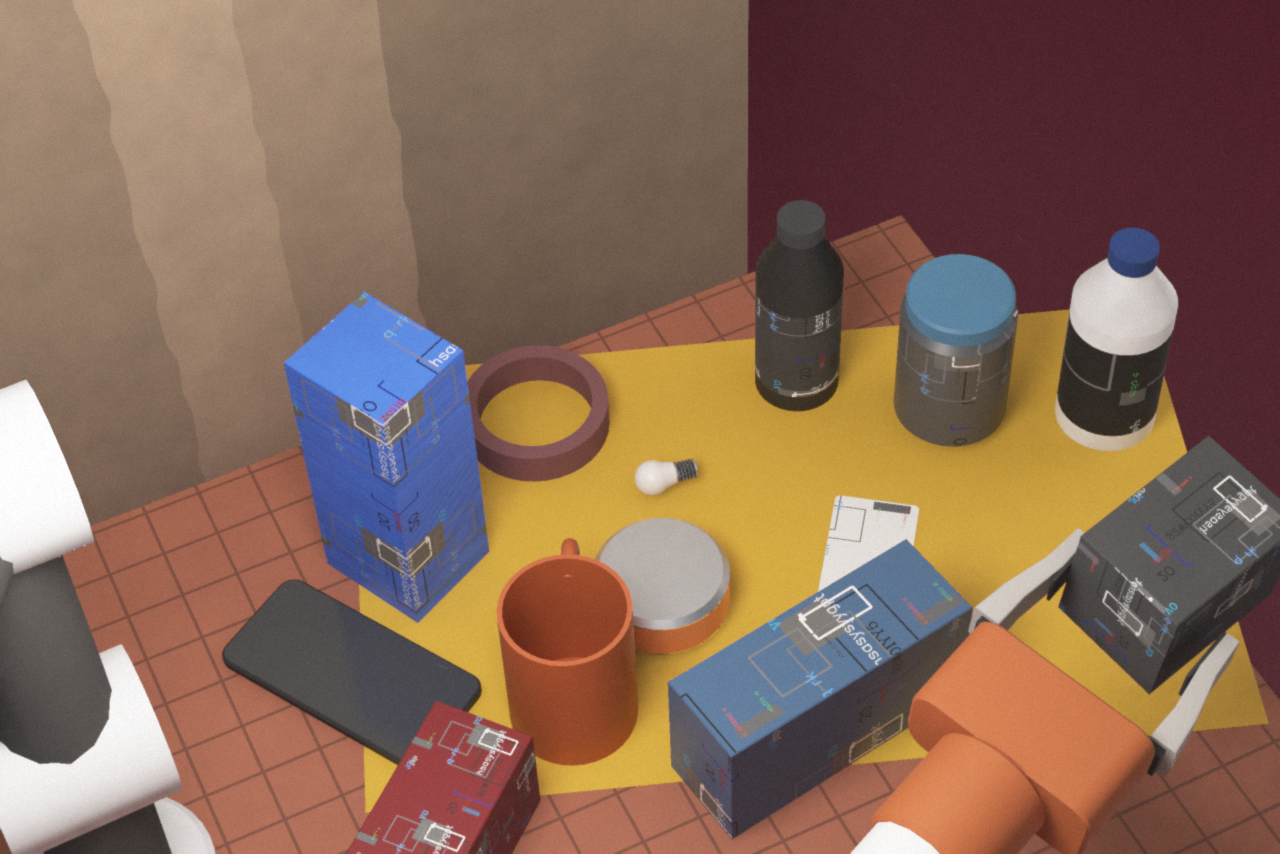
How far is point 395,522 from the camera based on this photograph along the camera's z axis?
147.4 cm

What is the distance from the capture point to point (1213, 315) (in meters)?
2.902

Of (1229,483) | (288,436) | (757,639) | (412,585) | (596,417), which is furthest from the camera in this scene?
(288,436)

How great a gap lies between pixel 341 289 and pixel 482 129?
17.3cm

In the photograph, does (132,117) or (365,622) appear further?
(132,117)

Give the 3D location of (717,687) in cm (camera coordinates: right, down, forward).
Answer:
(4.4, 14.7, 140.6)

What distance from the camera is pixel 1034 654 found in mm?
1283

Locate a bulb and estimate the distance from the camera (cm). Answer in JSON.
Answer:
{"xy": [663, 475], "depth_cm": 159.6}

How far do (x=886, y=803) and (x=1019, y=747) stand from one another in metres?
0.073

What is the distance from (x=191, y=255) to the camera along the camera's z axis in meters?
1.842

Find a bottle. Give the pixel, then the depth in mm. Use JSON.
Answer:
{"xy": [798, 312], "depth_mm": 1575}

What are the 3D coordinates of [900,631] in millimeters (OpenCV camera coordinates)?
(149, 117, 1426)

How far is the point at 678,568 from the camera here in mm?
1529

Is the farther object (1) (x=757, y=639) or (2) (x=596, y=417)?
(2) (x=596, y=417)

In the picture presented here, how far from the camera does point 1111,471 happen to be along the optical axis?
1.611m

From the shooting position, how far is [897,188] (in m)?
3.049

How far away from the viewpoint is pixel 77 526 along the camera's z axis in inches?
45.78

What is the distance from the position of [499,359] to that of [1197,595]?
1.794ft

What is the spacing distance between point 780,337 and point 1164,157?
1.596 metres
